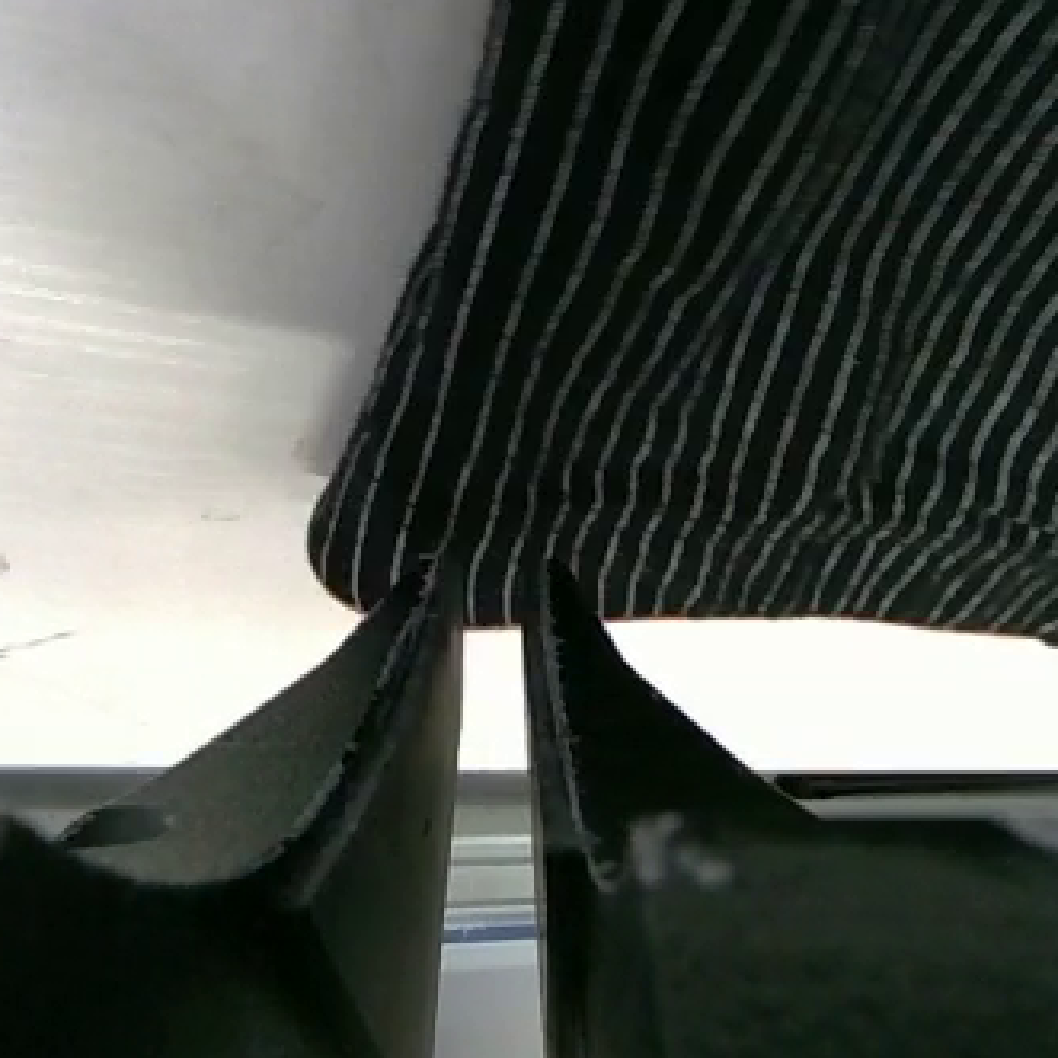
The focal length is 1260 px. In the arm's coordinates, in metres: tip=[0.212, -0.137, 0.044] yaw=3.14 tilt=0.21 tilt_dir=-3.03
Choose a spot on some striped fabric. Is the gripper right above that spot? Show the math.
Striped fabric: at (1011, 155)
Going straight down, the gripper lands at: (468, 438)
Offset right in the image ≈ 0.068 m
Offset up in the image ≈ 0.032 m
Image right, in the arm's axes = (cos(yaw), sin(yaw)) = (cos(3.14), sin(3.14)) = (-1.000, 0.002)
Image up, in the arm's axes = (-sin(yaw), cos(yaw)) = (-0.002, -1.000)
Move = offset right × image right + offset up × image up = 0.068 × (-1.000, 0.002) + 0.032 × (-0.002, -1.000) = (-0.068, -0.032) m
Goal = tip + move = (0.212, -0.137) + (-0.068, -0.032) = (0.144, -0.169) m
Length of the move = √((-0.068)² + (-0.032)²) = 0.075 m
Lined up (within 0.02 m)? 0.075 ≥ 0.02, so no
